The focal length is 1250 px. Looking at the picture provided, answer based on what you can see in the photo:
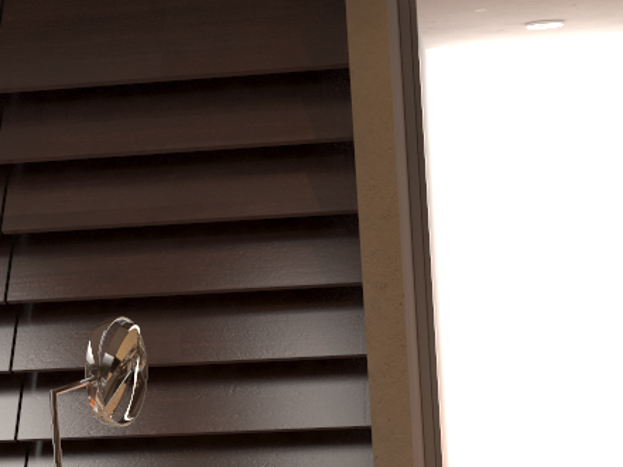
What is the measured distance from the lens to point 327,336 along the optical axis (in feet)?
10.9

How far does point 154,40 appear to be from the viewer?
3.37m

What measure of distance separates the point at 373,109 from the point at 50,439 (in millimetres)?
1264

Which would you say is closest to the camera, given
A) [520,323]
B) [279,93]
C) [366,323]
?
[366,323]

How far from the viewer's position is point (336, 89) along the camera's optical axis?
3330 millimetres

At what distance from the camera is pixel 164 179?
3.39 metres

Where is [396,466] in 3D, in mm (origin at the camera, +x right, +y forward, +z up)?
(211, 3099, -580)

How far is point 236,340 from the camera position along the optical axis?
334cm

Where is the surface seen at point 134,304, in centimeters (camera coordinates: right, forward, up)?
(-48, 344, -19)

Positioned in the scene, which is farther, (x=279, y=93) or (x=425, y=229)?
(x=425, y=229)

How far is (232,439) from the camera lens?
341 centimetres

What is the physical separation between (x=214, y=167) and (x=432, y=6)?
79 cm

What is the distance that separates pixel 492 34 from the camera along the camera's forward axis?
11.6 ft

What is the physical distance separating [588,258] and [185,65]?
1249 mm

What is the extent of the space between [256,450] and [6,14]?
1.39 metres

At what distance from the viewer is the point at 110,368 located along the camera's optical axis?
6.66 feet

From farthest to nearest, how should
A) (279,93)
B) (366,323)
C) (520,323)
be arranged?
(520,323)
(279,93)
(366,323)

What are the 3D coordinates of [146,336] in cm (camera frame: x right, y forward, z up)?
(-45, 339, -28)

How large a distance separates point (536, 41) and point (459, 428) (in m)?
1.13

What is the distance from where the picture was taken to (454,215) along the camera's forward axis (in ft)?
11.8

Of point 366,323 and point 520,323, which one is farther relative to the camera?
point 520,323

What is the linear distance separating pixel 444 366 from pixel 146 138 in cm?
107

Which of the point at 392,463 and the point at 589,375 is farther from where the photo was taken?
the point at 589,375
